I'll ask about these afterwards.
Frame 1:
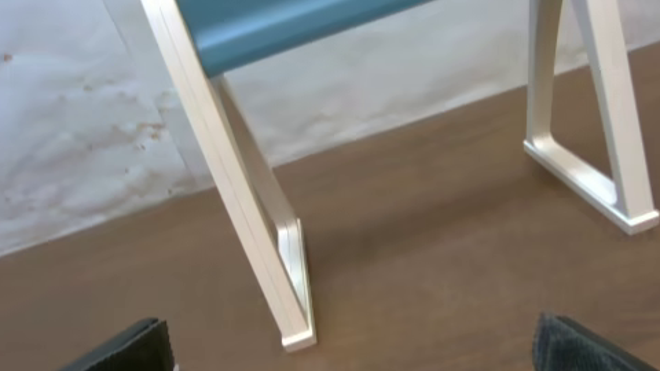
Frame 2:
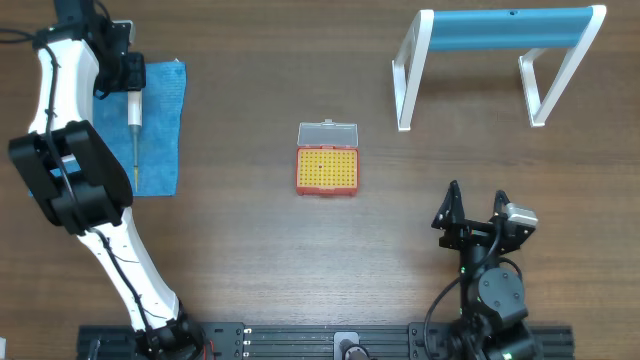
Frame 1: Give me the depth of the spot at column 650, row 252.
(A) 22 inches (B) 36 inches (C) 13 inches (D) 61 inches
C
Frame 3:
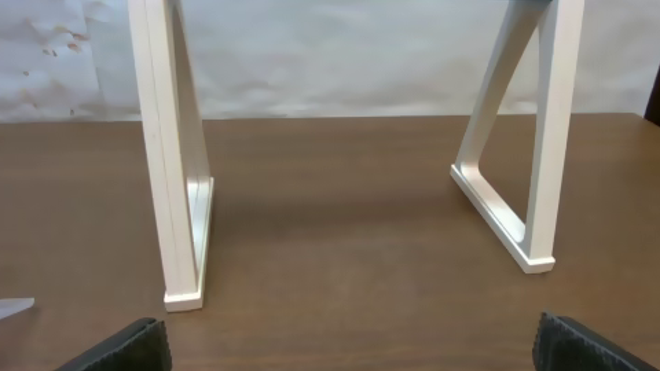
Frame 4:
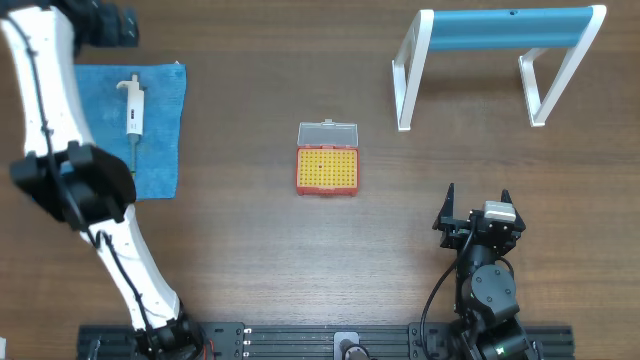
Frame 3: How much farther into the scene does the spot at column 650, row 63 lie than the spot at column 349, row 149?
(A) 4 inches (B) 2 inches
A
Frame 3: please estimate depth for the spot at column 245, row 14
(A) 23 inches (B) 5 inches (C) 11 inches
A
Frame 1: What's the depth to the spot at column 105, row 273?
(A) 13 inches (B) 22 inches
B
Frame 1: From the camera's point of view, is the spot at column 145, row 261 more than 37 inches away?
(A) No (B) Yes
A
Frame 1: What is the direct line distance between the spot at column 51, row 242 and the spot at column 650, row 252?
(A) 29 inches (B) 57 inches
A
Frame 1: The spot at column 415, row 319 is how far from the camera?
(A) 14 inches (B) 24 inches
A
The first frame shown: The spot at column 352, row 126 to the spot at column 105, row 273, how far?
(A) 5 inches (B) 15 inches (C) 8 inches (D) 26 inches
B
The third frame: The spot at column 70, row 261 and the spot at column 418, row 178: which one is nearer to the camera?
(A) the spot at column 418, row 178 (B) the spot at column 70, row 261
B
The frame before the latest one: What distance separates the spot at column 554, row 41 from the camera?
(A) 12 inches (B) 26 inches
A
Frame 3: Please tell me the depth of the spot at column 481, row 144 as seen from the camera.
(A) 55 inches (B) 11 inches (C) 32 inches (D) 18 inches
D
